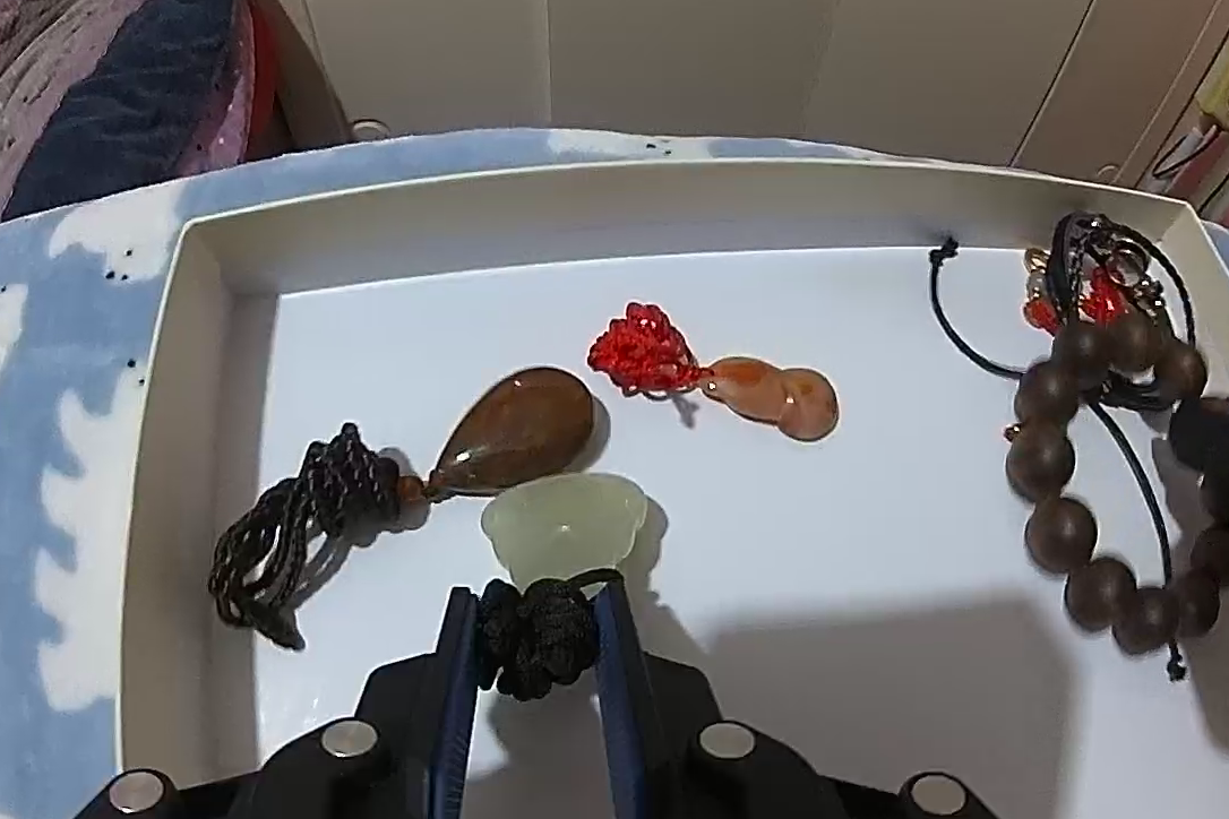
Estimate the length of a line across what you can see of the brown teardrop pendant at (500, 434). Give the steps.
Physical size ≈ 3.6 cm
Opposite edges: (440, 455), (594, 403)
Size in the image = √((594 − 440)² + (455 − 403)²) = 163 px
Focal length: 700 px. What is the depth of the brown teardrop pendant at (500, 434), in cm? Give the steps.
Distance from the camera = focal length × physical size / size in the image = 700 × 3.6 / 163 = 15.5 cm
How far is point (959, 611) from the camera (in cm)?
14.2
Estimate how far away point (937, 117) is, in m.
0.904
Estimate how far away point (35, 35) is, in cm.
68.3
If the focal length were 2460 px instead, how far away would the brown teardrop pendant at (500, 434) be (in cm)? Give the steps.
Distance from the camera = focal length × physical size / size in the image = 2460 × 3.6 / 163 = 54.3 cm
